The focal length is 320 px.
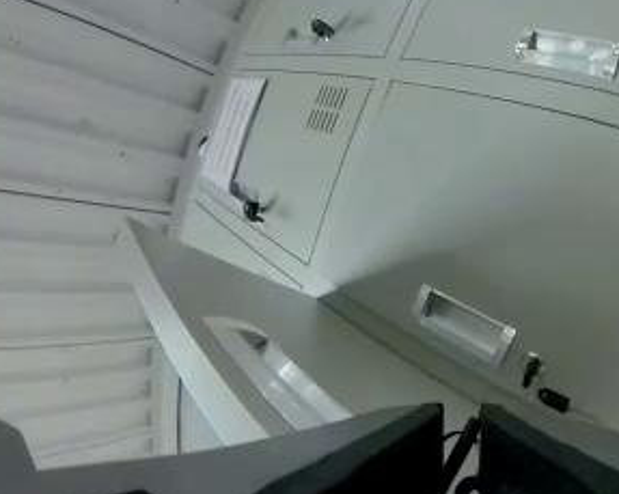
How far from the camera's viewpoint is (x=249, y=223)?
58.7 centimetres

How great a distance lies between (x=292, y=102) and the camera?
532 millimetres

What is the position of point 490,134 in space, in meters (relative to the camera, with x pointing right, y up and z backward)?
(0.165, 0.113, -0.271)

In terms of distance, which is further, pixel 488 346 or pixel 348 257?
pixel 348 257

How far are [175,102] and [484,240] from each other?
1753 mm

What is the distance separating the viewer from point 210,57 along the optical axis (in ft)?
5.376

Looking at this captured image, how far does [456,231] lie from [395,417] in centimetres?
24.0

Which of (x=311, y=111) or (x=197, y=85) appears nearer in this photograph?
(x=311, y=111)

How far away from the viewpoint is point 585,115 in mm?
200

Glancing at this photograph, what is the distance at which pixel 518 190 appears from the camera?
246 mm

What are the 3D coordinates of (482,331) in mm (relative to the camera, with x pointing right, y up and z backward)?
(152, -80, -265)

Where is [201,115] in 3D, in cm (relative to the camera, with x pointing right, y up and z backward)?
(-57.8, 64.9, -173.0)

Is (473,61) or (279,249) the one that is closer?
(473,61)

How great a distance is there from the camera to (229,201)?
64.6 cm

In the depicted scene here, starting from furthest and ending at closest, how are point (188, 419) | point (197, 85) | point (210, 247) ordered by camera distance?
point (188, 419) > point (197, 85) > point (210, 247)

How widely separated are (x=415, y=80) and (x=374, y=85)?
64 millimetres

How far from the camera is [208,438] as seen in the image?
83.49 inches

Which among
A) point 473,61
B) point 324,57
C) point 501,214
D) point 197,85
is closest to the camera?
point 501,214

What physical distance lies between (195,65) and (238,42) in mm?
236

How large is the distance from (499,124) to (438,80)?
9.8cm

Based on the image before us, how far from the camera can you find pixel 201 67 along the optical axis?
1641 mm

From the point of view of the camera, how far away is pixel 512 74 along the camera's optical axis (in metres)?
0.257

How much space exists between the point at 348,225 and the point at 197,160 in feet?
4.812
